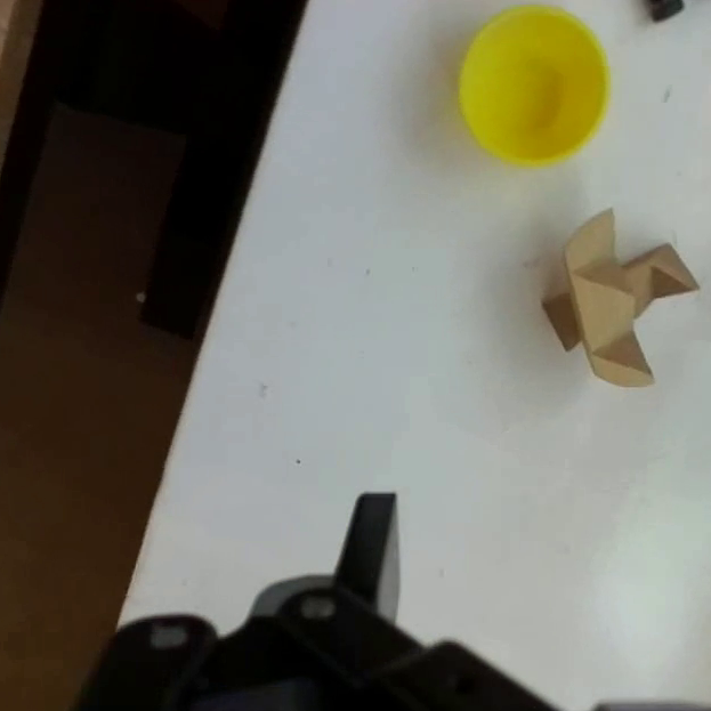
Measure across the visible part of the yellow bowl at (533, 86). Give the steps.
Actual size ≈ 5.9 cm
Edges: (458, 86), (609, 86)
Size in pixels = 609 - 458 = 151 px
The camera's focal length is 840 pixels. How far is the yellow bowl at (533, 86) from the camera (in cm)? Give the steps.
Distance from the camera = focal length · actual size / size in pixels = 840 · 5.9 / 151 = 32.8 cm
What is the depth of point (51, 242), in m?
1.226
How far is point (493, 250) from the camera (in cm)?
36.9
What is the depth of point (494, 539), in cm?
40.8
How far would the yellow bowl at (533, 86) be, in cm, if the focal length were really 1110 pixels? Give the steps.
Distance from the camera = focal length · actual size / size in pixels = 1110 · 5.9 / 151 = 43.4 cm
